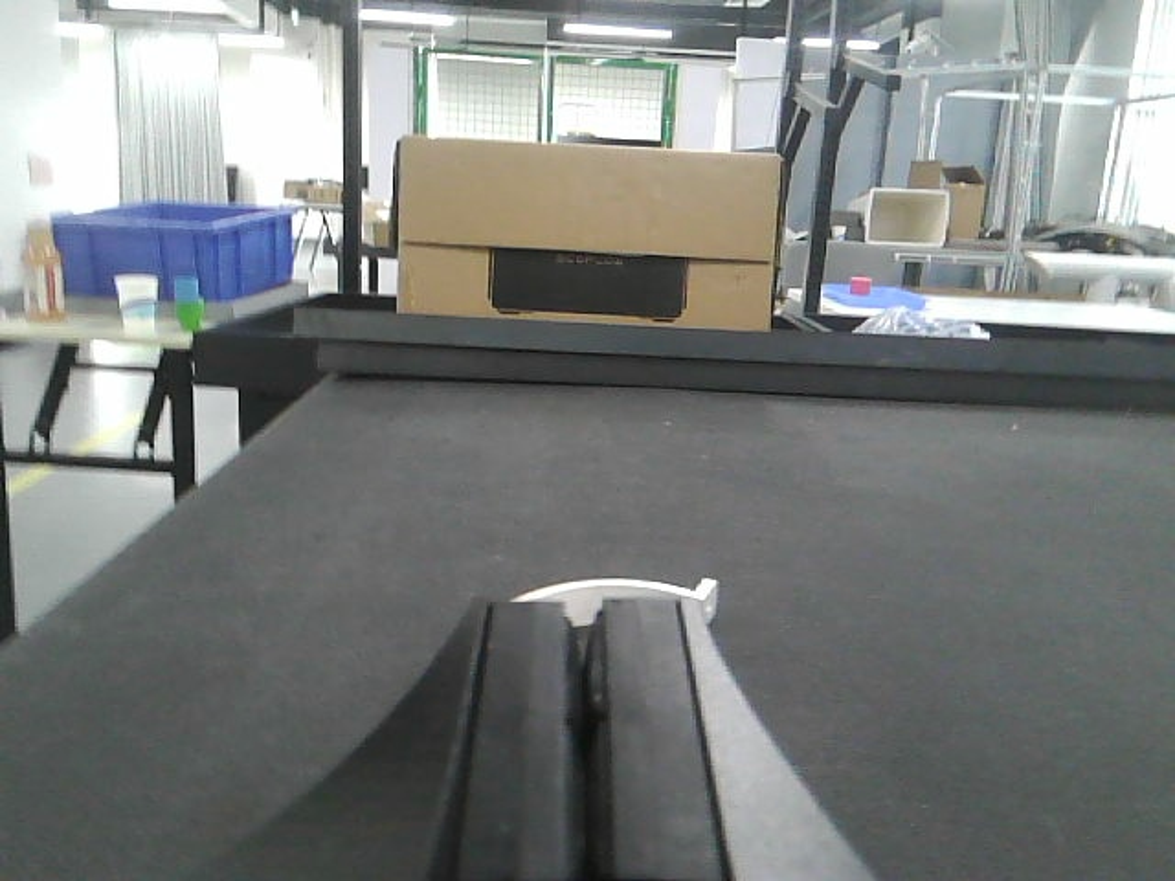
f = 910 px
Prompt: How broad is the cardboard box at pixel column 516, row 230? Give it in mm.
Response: 211 millimeters

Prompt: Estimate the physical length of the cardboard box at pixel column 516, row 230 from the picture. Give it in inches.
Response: 18.4 inches

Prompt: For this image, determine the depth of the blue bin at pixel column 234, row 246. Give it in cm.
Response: 174.3 centimeters

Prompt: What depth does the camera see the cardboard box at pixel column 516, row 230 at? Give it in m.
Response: 1.103 meters

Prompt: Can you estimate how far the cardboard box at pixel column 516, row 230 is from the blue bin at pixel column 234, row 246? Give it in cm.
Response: 85.9 centimeters

